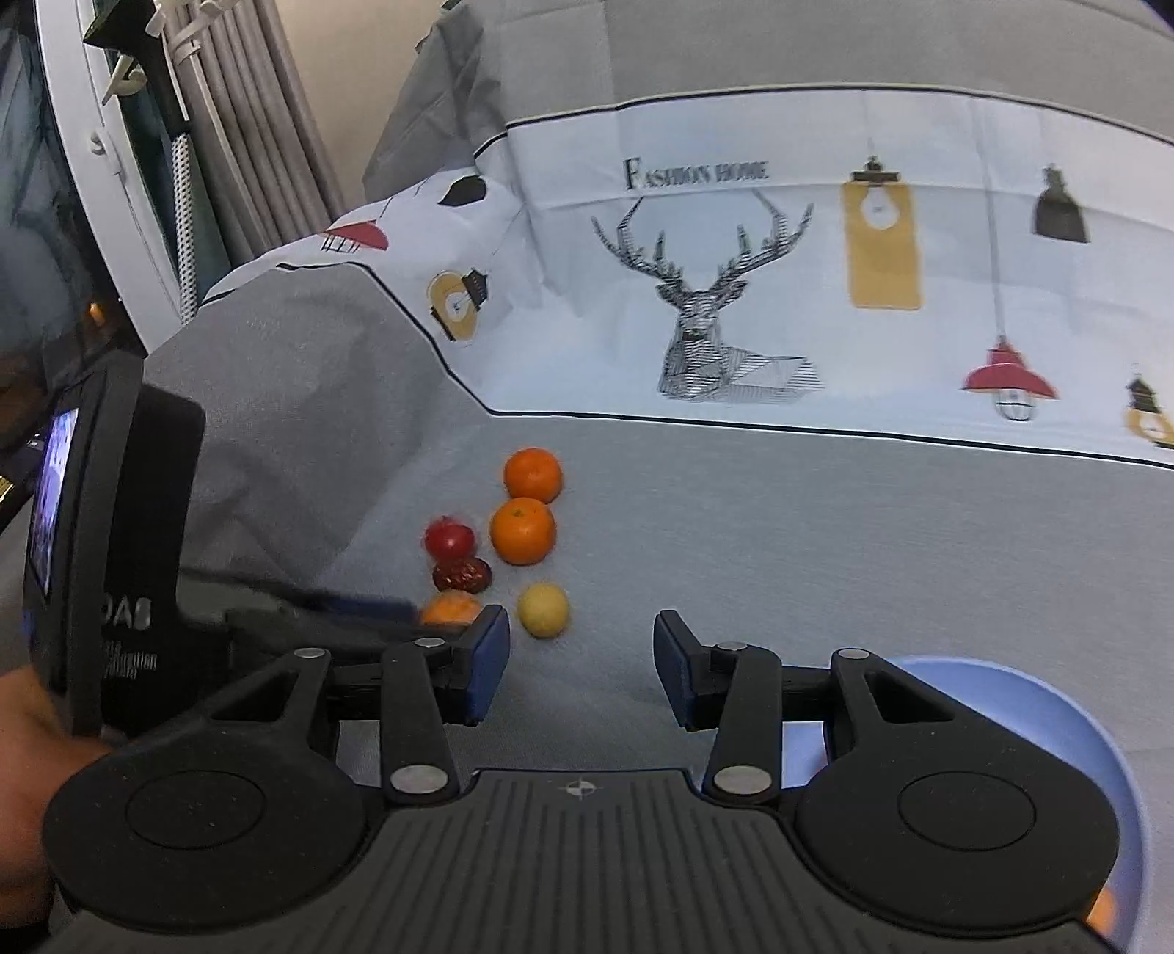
> From the viewpoint of someone looking back toward the camera, is the deer drawing right of the orange @ (x=523, y=525)?
no
> Nudge the red fruit @ (x=446, y=538) a little rightward in the picture: are the deer drawing and the red fruit @ (x=446, y=538) then further apart or closer together?
closer together
> To slide the light-blue plate @ (x=1009, y=697) toward the centre of the photo, which side of it should you push on, left or right?
right
> If a pan meant to centre the light-blue plate @ (x=1009, y=697) went the right way but far too far, which edge of the view would the light-blue plate @ (x=1009, y=697) drift toward, right or left?
left
> If rows were numbered upward starting from the bottom edge, which of the red fruit @ (x=446, y=538) or the deer drawing would be in a higher-numbered row?
the deer drawing
> To bring the camera into contact with one of the deer drawing or the small tan-yellow round fruit @ (x=544, y=610), which needs more travel?
the deer drawing
